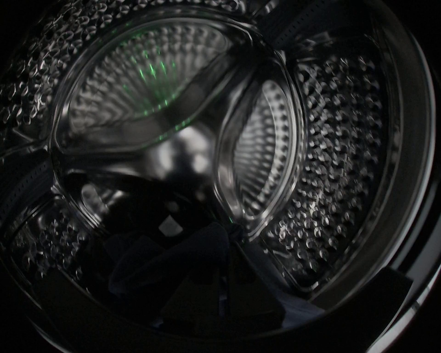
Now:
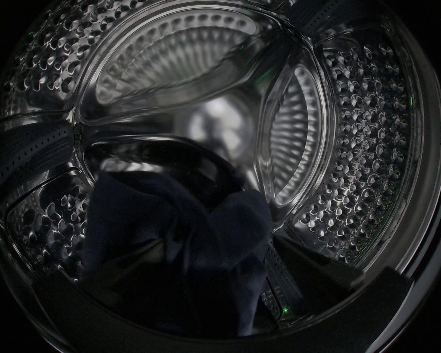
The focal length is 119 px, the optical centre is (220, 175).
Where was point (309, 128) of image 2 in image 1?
[278, 143]
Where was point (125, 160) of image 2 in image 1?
[101, 187]
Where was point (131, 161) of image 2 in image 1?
[106, 188]
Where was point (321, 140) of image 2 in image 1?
[291, 154]
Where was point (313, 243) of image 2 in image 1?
[283, 254]
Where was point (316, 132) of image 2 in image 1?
[286, 147]
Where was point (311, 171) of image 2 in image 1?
[281, 184]
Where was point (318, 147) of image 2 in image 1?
[288, 161]
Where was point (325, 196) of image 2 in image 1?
[294, 209]
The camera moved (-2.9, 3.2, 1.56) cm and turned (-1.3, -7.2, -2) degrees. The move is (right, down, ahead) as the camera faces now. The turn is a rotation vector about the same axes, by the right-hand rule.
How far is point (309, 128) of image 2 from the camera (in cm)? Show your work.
In image 1: (278, 143)
Lens distortion: too large to triangulate
Depth ≈ 21.1 cm
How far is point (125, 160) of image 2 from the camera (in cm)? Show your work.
In image 1: (101, 187)
Lens distortion: too large to triangulate
Depth ≈ 15.1 cm
